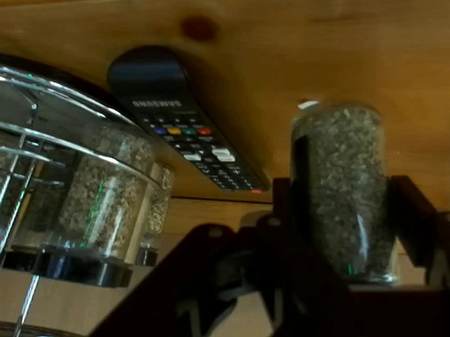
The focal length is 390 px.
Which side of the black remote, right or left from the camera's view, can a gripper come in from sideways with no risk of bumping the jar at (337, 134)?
left
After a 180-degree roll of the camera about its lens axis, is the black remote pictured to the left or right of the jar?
right
